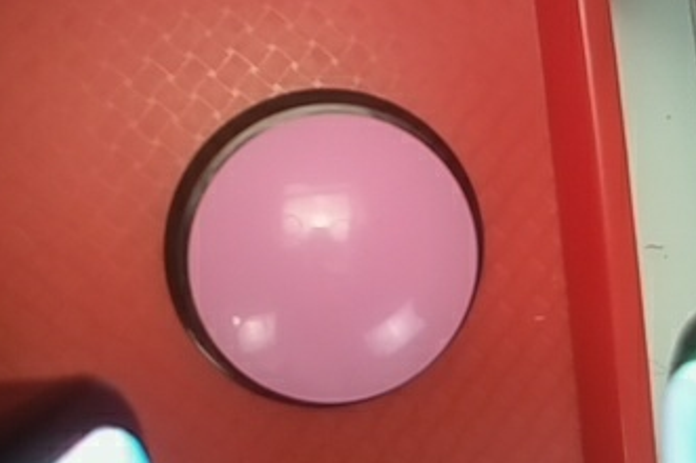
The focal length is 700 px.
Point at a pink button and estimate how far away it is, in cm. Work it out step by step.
Position in the image: (331, 257)
Edge pixels: (167, 248), (482, 248)
Span in the image = 482 - 167 = 315 px
Actual span ~ 8.1 cm
Depth = focal length * actual span / span in the image = 700 * 8.1 / 315 = 18.0 cm
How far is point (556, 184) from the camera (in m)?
0.225
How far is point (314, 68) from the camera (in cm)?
21.1
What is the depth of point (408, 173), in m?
0.178
